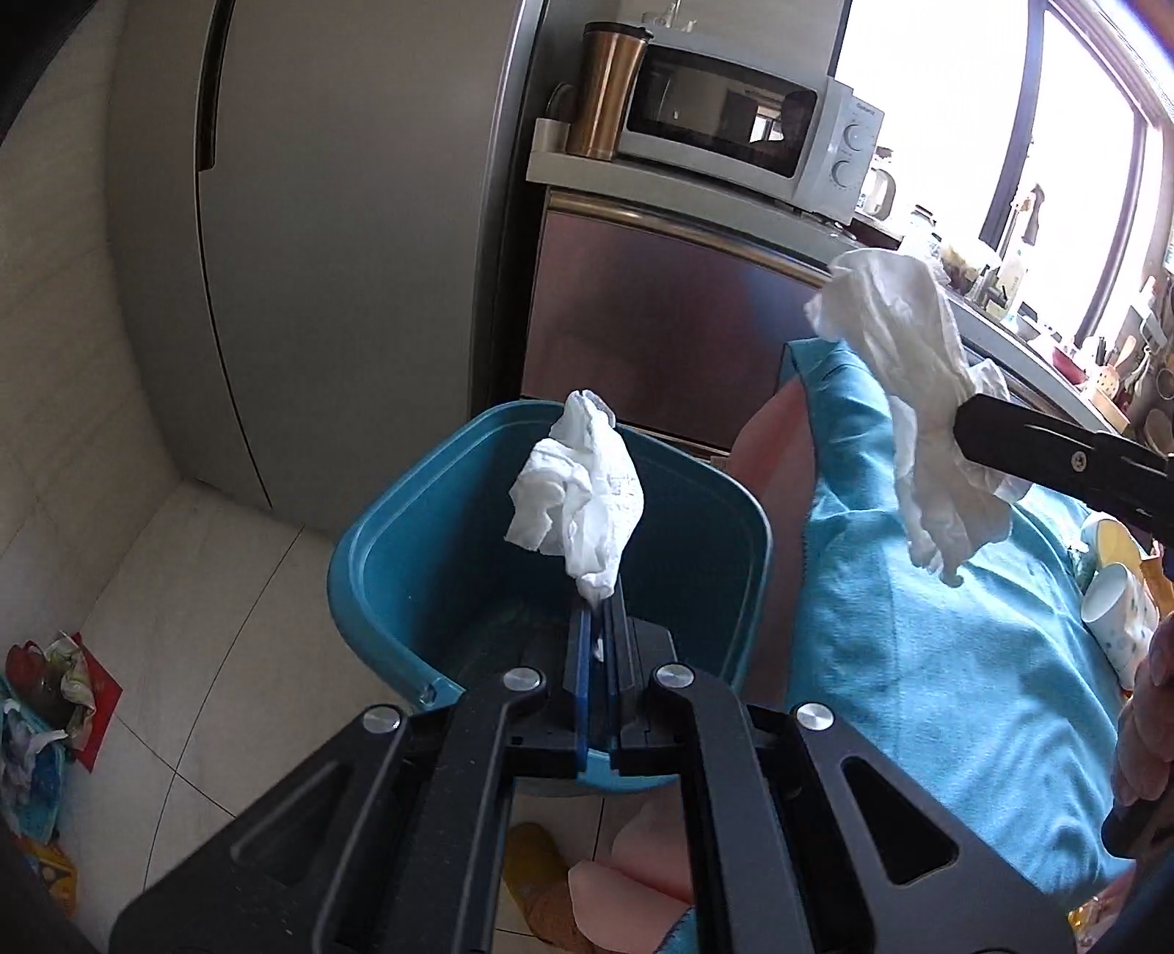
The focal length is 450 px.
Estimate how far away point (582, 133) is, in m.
0.455
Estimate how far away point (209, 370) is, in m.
0.614
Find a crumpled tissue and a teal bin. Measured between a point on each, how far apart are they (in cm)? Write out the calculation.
Crumpled tissue: at (580, 500), depth ≈ 12.1 cm
Teal bin: at (412, 566), depth ≈ 24.2 cm
Gap across the image ≈ 11.0 cm
Depth gap = 24.2 - 12.1 = 12.1 cm
Total distance = √(gap across the image² + depth gap²) = √(11.0² + 12.1²) = 16.4 cm
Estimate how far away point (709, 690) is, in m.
0.074
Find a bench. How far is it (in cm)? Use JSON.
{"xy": [918, 661], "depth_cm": 12.9}
